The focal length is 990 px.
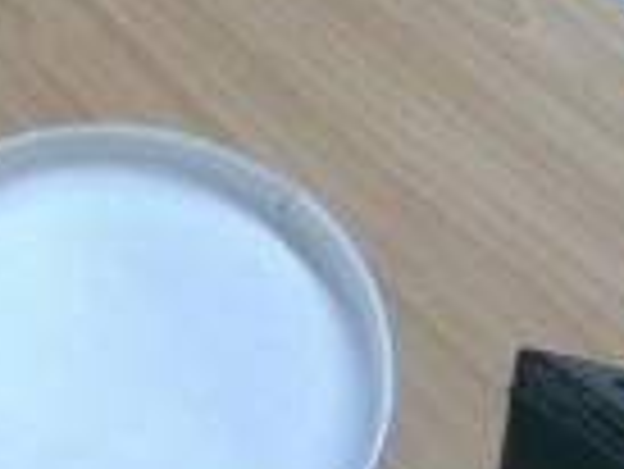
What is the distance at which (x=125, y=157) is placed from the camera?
11.7 centimetres

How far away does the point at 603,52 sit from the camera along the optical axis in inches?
16.24

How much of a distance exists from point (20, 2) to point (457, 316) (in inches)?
8.39

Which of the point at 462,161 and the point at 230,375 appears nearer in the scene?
the point at 230,375

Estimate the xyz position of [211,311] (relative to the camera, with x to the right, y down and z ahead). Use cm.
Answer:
(-1.1, 0.8, 10.9)

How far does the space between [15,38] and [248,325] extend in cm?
31.0

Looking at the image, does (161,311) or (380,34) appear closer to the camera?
(161,311)

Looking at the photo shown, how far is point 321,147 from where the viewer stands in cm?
36.7

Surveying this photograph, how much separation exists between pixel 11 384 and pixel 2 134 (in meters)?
0.27

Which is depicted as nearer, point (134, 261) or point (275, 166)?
point (134, 261)

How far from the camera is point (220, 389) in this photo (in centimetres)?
10.4

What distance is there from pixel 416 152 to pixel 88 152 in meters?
0.26

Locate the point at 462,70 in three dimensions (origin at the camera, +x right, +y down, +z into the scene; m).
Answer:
(0.052, -0.059, 0.398)

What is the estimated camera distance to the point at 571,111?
1.285ft

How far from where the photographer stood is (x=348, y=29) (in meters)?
0.41

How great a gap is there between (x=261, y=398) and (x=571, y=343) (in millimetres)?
240

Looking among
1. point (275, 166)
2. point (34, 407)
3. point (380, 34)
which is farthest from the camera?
point (380, 34)

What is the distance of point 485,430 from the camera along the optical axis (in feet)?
1.00

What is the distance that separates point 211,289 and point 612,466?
0.04m

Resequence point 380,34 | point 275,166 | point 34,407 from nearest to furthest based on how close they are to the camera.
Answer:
point 34,407
point 275,166
point 380,34

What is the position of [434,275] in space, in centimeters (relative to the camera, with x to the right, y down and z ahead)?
(3.7, 1.4, 33.9)

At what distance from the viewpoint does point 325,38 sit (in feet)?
1.32

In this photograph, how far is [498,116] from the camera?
0.39 meters
